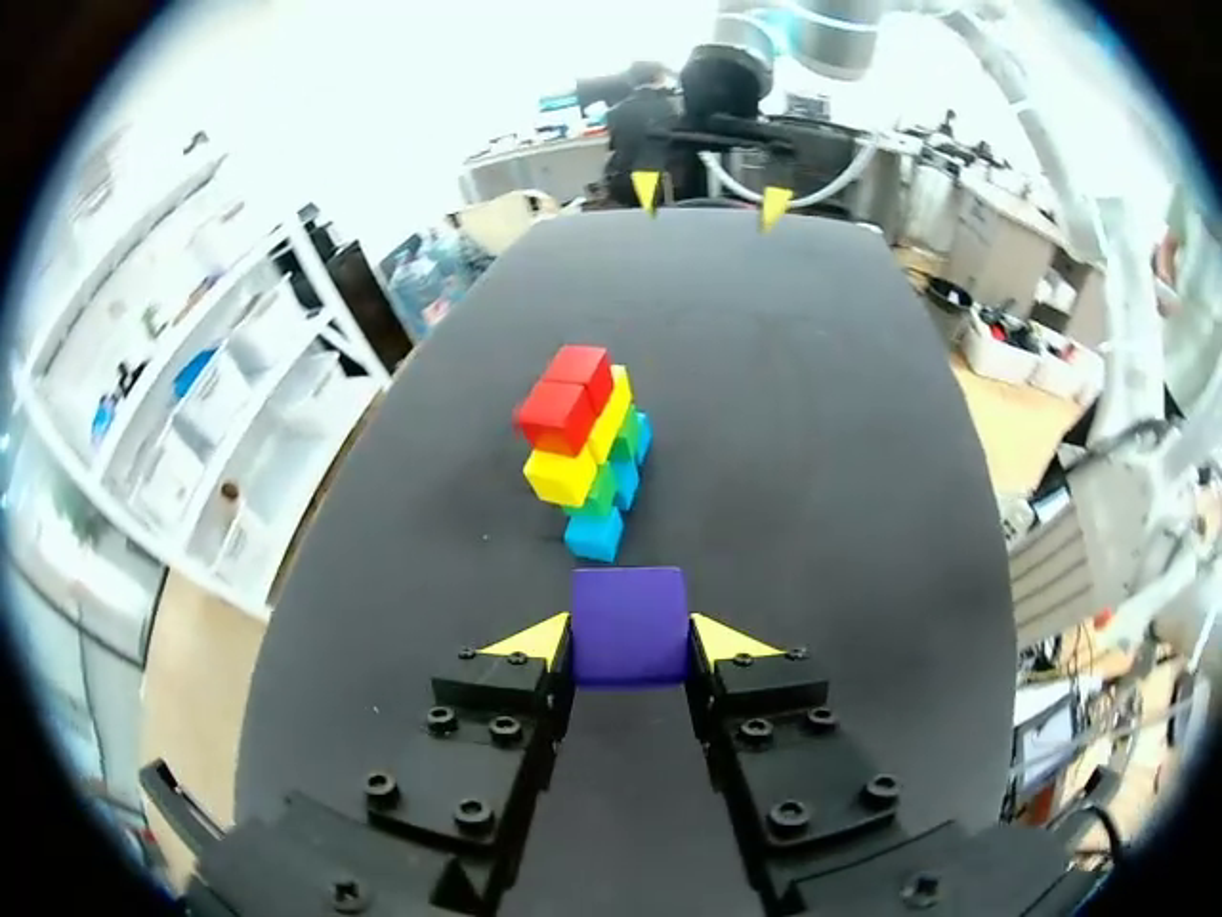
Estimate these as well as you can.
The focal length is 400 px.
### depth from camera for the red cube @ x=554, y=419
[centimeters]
20.6 centimeters

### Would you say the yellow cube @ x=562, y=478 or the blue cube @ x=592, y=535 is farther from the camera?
the blue cube

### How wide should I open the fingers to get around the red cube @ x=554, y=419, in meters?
0.041 meters

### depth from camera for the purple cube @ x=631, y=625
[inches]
3.9 inches

